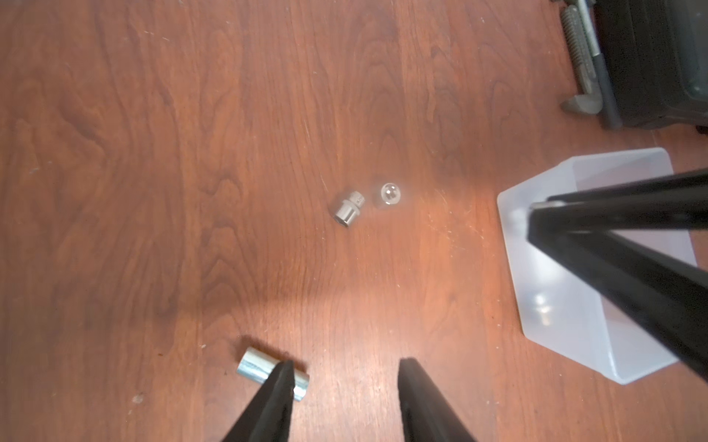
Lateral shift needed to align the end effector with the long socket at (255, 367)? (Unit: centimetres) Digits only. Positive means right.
-6
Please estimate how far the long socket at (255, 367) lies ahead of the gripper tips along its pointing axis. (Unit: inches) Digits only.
2
